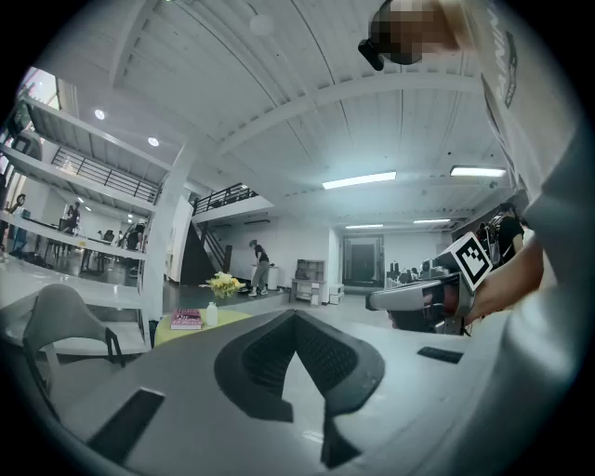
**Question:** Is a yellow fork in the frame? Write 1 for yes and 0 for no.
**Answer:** 0

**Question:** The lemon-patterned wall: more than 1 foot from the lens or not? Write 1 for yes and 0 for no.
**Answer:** not in frame

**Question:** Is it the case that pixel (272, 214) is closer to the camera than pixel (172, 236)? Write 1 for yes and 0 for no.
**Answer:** 0

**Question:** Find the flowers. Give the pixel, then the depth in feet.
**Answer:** (224, 283), 2.4 feet

